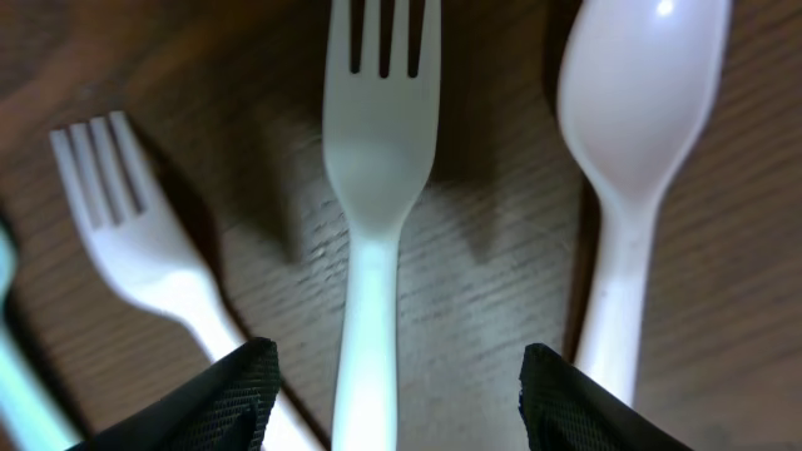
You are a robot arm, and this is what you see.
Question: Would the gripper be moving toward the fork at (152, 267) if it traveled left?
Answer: yes

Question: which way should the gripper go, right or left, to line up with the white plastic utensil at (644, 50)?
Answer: right

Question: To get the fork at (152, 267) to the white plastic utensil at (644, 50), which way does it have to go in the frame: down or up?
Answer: up

